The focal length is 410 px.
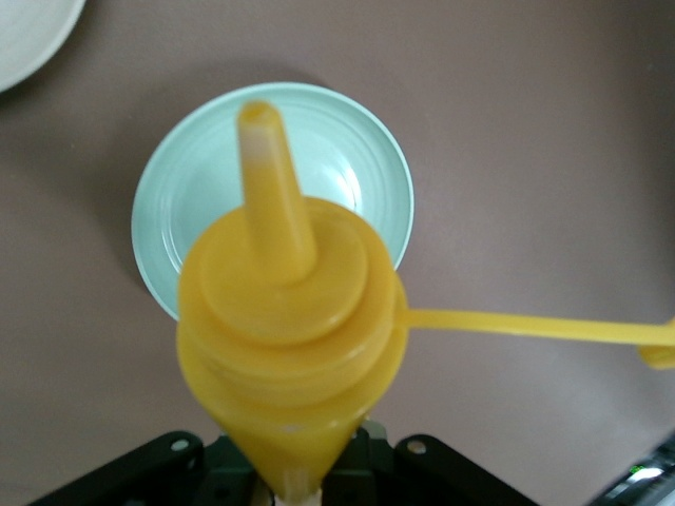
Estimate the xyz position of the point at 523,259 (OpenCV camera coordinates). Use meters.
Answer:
(0.196, 0.005, 0.434)

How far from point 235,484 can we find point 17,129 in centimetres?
24.5

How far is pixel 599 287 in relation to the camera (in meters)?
0.510

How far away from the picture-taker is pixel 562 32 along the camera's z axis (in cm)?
32.9

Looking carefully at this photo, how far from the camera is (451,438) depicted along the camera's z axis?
542mm

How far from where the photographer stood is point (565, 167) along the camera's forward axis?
0.397 m

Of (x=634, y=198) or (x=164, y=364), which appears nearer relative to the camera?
(x=164, y=364)

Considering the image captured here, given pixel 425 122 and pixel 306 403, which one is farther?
pixel 425 122

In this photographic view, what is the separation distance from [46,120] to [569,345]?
60.3 centimetres

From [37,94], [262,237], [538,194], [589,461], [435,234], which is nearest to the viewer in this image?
[262,237]

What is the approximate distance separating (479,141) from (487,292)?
16.8 cm

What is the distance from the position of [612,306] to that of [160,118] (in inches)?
22.72

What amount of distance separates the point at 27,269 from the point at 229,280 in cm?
25.7

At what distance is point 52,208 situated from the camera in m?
0.252

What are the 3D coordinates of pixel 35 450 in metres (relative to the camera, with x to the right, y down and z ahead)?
(-0.246, 0.158, 0.326)

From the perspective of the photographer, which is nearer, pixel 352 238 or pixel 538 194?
pixel 352 238

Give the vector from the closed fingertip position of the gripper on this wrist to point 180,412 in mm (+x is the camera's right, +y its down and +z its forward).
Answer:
(-132, 81, 198)

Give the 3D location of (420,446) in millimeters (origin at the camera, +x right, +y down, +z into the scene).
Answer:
(21, 51, 108)

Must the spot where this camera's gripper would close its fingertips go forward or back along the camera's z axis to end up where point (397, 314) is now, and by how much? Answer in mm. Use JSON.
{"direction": "back", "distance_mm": 68}

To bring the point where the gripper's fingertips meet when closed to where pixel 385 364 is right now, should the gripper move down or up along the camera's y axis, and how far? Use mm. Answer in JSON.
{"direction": "up", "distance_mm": 35}

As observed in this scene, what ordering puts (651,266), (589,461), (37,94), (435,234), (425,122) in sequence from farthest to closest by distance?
1. (589,461)
2. (651,266)
3. (435,234)
4. (425,122)
5. (37,94)

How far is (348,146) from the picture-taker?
29.5 centimetres

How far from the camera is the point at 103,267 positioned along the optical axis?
0.280 metres

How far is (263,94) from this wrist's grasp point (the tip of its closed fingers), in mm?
181

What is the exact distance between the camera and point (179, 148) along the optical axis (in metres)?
0.246

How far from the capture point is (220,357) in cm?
7.7

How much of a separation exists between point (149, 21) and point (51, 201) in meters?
0.124
